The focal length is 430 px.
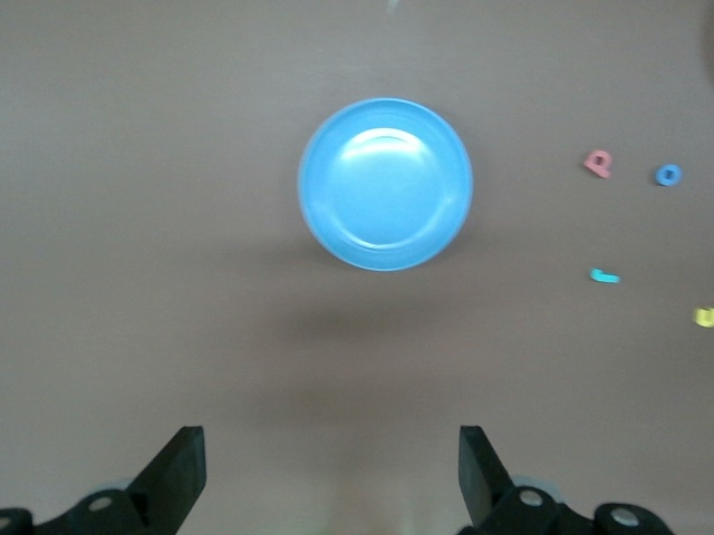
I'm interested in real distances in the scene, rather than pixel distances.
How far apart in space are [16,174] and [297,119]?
13.68 inches

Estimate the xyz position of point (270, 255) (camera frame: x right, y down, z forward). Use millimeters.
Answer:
(-113, -21, 544)

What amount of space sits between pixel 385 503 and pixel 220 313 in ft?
1.218

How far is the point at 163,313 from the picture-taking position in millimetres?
563

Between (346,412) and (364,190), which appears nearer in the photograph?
(364,190)

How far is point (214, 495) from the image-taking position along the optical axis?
25.00 inches

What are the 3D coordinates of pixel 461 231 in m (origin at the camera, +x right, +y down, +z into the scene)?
(0.125, -0.051, 0.537)

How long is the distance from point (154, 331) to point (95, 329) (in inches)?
3.10

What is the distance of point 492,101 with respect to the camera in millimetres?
499

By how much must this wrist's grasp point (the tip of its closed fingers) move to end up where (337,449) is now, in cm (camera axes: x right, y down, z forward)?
(-2.2, 19.1, 45.0)

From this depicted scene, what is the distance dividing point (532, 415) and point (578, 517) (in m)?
0.549

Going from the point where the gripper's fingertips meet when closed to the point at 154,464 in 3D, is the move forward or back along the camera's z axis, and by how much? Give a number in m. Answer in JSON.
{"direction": "back", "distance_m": 0.041}

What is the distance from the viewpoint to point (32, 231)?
1.754 feet

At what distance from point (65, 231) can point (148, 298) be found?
0.129 m

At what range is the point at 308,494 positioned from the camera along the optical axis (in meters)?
0.635

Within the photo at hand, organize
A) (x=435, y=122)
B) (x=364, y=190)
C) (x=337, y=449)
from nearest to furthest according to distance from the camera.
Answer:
(x=435, y=122)
(x=364, y=190)
(x=337, y=449)

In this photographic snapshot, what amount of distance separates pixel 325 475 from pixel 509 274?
386mm

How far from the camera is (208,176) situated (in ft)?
1.703

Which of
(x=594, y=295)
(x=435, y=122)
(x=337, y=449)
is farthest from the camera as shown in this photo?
(x=337, y=449)

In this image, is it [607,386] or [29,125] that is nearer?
[29,125]

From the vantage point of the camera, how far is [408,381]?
58.8cm

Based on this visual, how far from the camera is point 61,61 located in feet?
1.598

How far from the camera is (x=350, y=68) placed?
19.28 inches

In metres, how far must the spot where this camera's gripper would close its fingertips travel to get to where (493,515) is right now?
0.076

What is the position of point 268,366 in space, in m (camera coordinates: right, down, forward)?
(-0.124, 0.126, 0.582)

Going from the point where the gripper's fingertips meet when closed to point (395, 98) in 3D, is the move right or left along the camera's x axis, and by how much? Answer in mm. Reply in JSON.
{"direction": "right", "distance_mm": 51}
